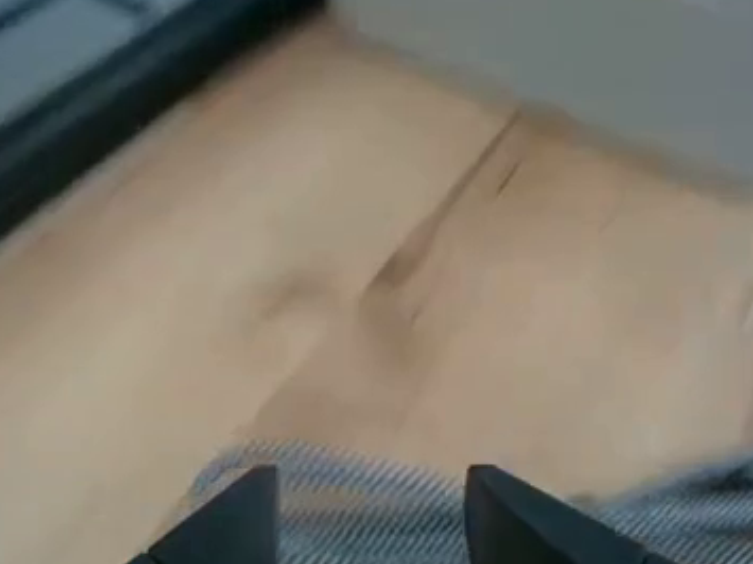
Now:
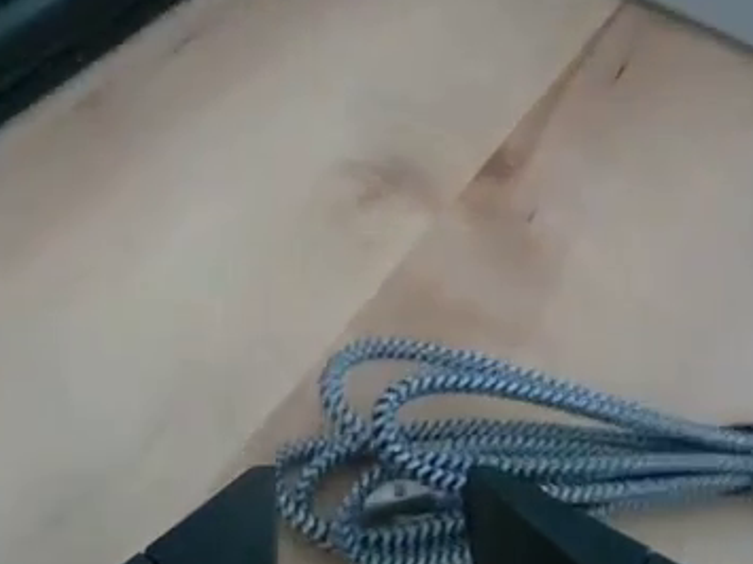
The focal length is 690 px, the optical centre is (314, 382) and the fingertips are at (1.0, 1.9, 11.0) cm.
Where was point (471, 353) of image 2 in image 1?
[344, 449]
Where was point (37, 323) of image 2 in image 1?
out of view
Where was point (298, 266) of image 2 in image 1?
[208, 373]
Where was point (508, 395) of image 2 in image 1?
[371, 486]
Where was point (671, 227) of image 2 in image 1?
[543, 320]
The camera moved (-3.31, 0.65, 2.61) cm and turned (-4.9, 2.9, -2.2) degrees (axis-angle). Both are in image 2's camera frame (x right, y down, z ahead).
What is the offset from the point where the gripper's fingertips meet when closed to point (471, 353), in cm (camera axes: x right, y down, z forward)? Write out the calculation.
In image 1: (344, 449)
Lens distortion: small
With the camera's turn undone = (344, 449) rotated by (4.9, -2.9, 2.2) degrees = (308, 390)
Parallax in x = 308 - 471 = -163 px
Pixels from centre = 308 - 314 = -6 px
Depth = (focal length * move right - pixels from centre * move ahead) / parallax = (690 * (-3.31) - (-6) * 2.61) / (-163) = (-2283.9 - (-15.66)) / (-163) = -2268.24 / (-163) = 13.9 cm
Right of the camera = (x - centre x) * depth / focal length = (471 - 314) * 13.9 / 690 = 3.2 cm
Down from the camera = (y - centre y) * depth / focal length = (353 - 382) * 13.9 / 690 = -0.6 cm
From the fingertips = (right, down, depth) - fingertips = (3.2, -0.6, 13.9) - (1.0, 1.9, 11.0) = (2.2, -2.5, 2.9) cm
Between the fingers? no
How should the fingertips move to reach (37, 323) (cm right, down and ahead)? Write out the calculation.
In image 1: out of view, so can't triangulate
Depth ≈ 14.0 cm
Right of the camera = (x - centre x) * depth / focal length = (37 - 314) * 14.0 / 690 = -5.6 cm
Down from the camera = (y - centre y) * depth / focal length = (323 - 382) * 14.0 / 690 = -1.2 cm
From the fingertips = (right, down, depth) - fingertips = (-5.6, -1.2, 14.0) - (1.0, 1.9, 11.0) = (-6.6, -3.1, 3.0) cm
Between the fingers? no
